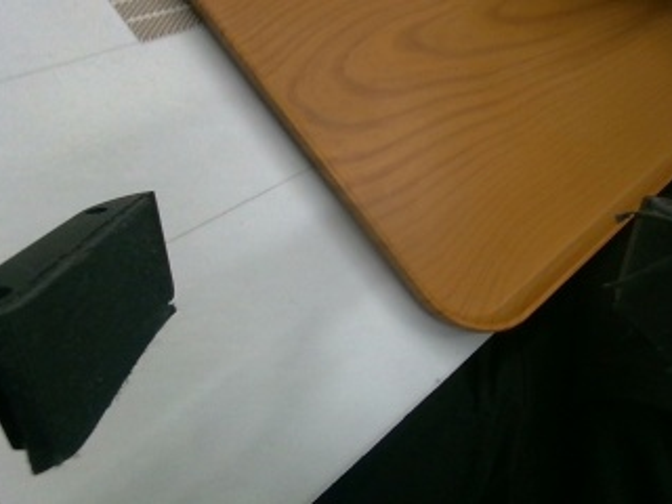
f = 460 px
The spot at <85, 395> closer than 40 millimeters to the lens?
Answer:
No
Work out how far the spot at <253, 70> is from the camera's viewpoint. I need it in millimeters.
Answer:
Around 209 millimeters
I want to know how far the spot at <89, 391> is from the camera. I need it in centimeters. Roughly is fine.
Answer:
Around 7 centimeters
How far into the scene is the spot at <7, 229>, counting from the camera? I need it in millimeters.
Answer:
Around 165 millimeters
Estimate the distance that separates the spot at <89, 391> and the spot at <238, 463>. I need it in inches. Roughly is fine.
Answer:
Around 4 inches
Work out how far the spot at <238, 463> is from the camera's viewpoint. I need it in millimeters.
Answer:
Around 153 millimeters
